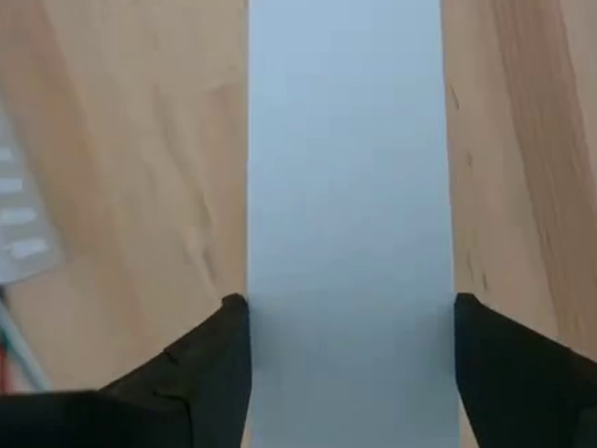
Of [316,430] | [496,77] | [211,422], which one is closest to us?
[211,422]

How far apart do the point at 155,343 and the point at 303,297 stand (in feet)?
0.42

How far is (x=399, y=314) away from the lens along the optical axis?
0.353 ft

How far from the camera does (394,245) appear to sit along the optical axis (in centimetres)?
11.0

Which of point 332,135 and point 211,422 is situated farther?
point 332,135

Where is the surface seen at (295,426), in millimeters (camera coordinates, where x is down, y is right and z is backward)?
(49, -1, -105)

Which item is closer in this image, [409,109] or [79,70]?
[409,109]

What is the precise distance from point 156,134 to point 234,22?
6.1 centimetres

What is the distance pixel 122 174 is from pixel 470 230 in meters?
0.16

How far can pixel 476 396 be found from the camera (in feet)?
0.28

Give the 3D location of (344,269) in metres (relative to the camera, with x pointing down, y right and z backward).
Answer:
(0.011, 0.012, -0.110)

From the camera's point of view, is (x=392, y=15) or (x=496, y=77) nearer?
(x=392, y=15)

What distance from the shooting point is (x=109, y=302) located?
0.21 metres

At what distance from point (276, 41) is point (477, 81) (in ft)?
0.38

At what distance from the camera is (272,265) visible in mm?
111

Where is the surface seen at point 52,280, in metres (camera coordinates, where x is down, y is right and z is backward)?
(0.027, -0.118, -0.212)

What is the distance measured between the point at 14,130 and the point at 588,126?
0.856 feet

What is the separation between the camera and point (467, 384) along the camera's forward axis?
89mm

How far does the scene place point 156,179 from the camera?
0.20 m

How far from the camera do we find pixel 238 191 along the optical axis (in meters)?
0.20

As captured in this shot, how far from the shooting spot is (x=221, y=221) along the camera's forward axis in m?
0.20

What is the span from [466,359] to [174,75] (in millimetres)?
172

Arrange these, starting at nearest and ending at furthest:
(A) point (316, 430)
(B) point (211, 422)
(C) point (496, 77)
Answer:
(B) point (211, 422) → (A) point (316, 430) → (C) point (496, 77)
